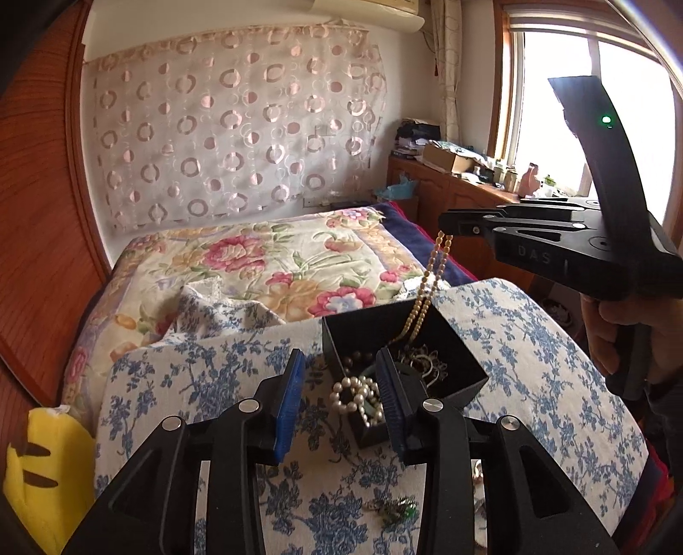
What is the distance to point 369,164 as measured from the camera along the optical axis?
2.018 metres

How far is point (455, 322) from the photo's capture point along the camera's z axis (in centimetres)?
35.0

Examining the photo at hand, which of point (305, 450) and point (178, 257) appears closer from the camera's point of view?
point (305, 450)

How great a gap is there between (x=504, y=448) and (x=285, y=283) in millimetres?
853

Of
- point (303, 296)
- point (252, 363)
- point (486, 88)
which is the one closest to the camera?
point (252, 363)

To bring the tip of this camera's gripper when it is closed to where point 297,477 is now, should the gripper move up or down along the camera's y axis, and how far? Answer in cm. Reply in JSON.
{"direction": "down", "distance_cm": 12.8}

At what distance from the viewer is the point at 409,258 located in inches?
41.78

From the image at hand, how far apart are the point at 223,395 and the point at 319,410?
0.342 ft

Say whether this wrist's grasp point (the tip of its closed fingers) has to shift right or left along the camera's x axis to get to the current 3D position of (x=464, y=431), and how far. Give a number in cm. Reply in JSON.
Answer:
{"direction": "right", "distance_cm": 3.5}

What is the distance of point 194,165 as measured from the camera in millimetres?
1518

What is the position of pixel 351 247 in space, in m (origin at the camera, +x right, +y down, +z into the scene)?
(0.046, -0.181, 1.103)

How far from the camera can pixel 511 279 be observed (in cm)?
125.5

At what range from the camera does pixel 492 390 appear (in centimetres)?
25.7

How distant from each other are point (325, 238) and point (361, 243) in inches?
6.44

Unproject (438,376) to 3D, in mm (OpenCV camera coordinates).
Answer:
(107, 95, 266)

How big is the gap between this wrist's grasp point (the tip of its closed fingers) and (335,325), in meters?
0.144

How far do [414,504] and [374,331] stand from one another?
7.52 inches

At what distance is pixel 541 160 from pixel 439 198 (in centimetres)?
84.7

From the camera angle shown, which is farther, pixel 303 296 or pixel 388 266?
pixel 388 266

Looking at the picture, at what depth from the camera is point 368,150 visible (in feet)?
6.312

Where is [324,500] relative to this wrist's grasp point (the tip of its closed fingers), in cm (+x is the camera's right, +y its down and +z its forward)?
(-1.4, 14.1, 3.9)

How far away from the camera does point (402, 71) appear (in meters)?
1.585

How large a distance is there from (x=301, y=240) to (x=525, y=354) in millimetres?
1001

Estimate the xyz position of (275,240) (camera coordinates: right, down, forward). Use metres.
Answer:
(-0.291, -0.224, 1.135)

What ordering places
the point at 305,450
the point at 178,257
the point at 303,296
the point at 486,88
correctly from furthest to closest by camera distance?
the point at 486,88
the point at 178,257
the point at 303,296
the point at 305,450

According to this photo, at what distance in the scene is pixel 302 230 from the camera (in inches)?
47.74

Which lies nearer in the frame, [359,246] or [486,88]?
[359,246]
